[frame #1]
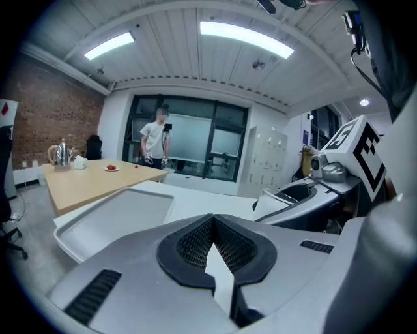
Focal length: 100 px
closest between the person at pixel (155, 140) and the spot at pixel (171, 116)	The person at pixel (155, 140).
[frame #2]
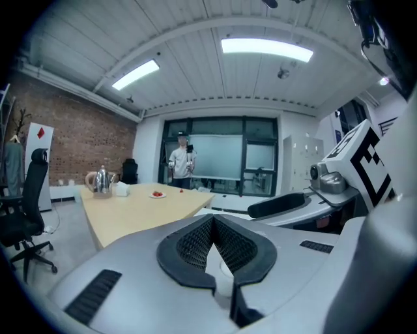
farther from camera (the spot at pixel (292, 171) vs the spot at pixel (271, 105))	The spot at pixel (271, 105).
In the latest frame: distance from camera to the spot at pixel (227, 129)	2.69 metres.
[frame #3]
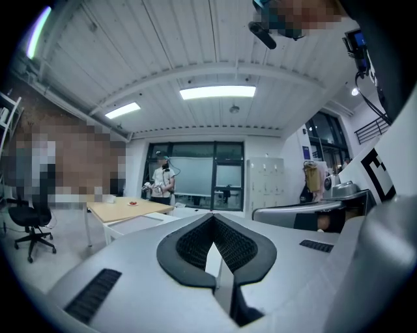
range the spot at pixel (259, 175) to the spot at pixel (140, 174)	3.67 metres.
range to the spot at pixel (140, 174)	3.02 metres.
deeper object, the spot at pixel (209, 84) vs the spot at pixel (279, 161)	The spot at pixel (279, 161).
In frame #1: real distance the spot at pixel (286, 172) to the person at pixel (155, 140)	3.37 metres.
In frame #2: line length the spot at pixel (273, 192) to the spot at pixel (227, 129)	2.15 metres.
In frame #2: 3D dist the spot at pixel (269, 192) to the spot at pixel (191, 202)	2.42 metres.
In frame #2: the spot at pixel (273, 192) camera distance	2.31 metres.
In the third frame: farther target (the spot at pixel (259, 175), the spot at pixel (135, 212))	The spot at pixel (259, 175).
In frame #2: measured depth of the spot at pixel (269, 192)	2.37 metres.
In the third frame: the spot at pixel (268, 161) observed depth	2.16 metres.
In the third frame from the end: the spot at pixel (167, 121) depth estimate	2.49 metres.
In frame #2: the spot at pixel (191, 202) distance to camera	0.74 metres.
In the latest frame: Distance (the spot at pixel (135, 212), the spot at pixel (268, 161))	2.61 metres.
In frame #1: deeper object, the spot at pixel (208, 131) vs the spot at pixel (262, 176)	The spot at pixel (208, 131).
